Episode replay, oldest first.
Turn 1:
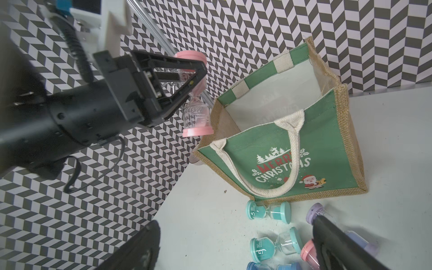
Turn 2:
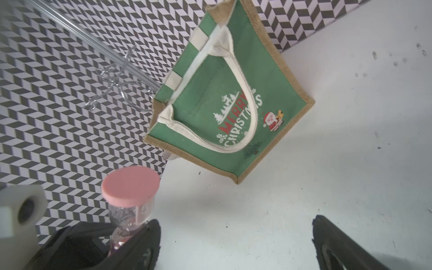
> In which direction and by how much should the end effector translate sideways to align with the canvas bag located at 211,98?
2.7 cm left.
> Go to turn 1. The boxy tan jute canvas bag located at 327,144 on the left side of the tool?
No.
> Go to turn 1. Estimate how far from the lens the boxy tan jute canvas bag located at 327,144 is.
23.8 cm.
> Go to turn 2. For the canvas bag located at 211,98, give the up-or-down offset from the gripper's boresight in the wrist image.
3.6 cm up.
